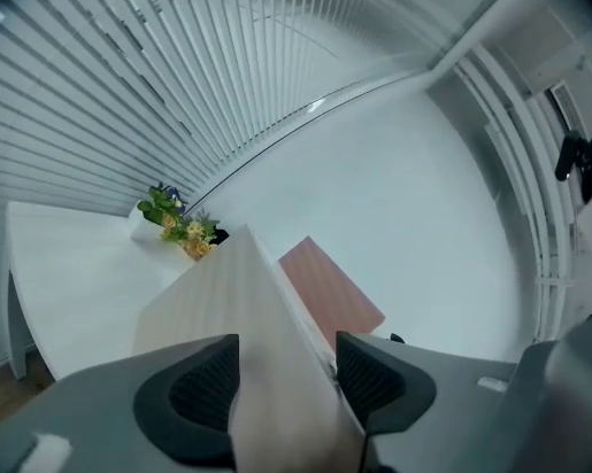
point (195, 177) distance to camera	19 in
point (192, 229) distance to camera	18 in
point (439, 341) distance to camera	37 in
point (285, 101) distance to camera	18 in
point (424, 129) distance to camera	38 in
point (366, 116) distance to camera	36 in
